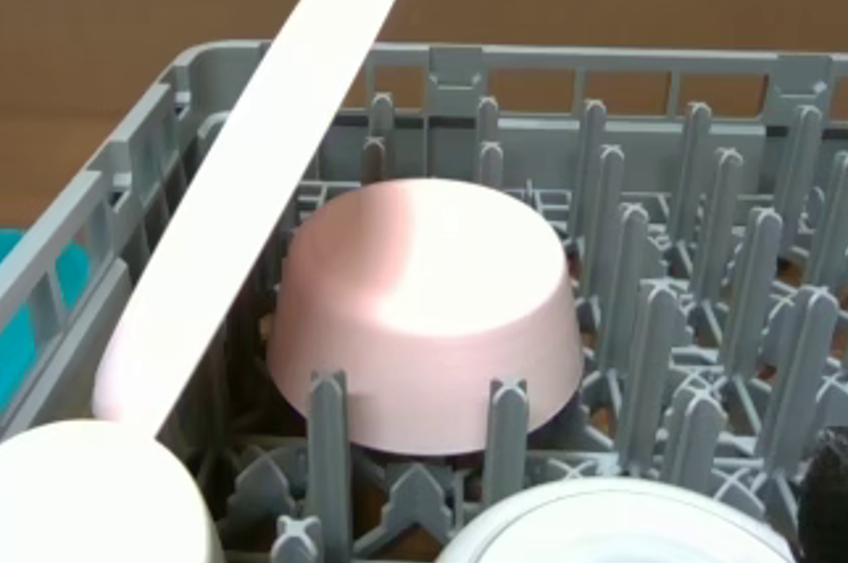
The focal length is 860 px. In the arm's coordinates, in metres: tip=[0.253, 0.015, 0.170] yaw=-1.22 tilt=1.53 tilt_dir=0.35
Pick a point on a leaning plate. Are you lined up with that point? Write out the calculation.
Leaning plate: pixel (256, 174)
Spot straight below the gripper: below the picture
Error right in the picture ≈ -0.037 m
Error up in the picture ≈ 0.133 m
Picture right, in the arm's axes = (cos(yaw), sin(yaw)) = (cos(-1.22), sin(-1.22)) = (0.344, -0.939)
Picture up, in the arm's axes = (-sin(yaw), cos(yaw)) = (0.939, 0.344)
Move = error right × picture right + error up × picture up = -0.037 × (0.344, -0.939) + 0.133 × (0.939, 0.344) = (0.112, 0.080) m
Goal = tip + move = (0.253, 0.015) + (0.112, 0.080) = (0.365, 0.095) m
Length of the move = √(0.112² + 0.080²) = 0.138 m
Lined up (within 0.02 m)? 0.138 ≥ 0.02, so no
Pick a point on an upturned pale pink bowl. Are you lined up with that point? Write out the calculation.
Upturned pale pink bowl: pixel (425, 319)
Spot straight below the gripper: below the picture
Error right in the picture ≈ 0.010 m
Error up in the picture ≈ 0.146 m
Picture right, in the arm's axes = (cos(yaw), sin(yaw)) = (cos(-1.22), sin(-1.22)) = (0.344, -0.939)
Picture up, in the arm's axes = (-sin(yaw), cos(yaw)) = (0.939, 0.344)
Move = error right × picture right + error up × picture up = 0.010 × (0.344, -0.939) + 0.146 × (0.939, 0.344) = (0.141, 0.041) m
Goal = tip + move = (0.253, 0.015) + (0.141, 0.041) = (0.394, 0.056) m
Length of the move = √(0.141² + 0.041²) = 0.147 m
Lined up (within 0.02 m)? 0.147 ≥ 0.02, so no
